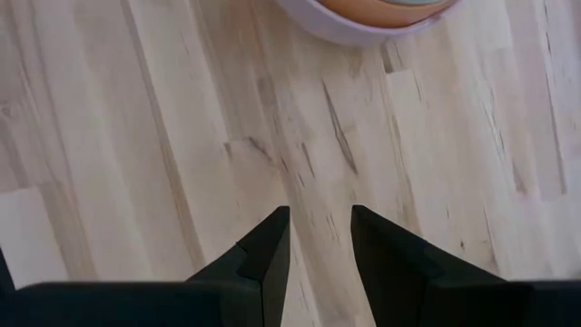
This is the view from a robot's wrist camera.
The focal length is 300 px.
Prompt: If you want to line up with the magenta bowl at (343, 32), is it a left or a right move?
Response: Right.

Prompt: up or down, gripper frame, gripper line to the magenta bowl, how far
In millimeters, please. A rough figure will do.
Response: 71mm up.

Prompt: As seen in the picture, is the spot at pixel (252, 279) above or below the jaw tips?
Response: Below.

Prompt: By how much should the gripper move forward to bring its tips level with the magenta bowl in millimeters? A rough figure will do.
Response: Approx. 136mm.

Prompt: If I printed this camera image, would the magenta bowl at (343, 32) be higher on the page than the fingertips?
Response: Yes.

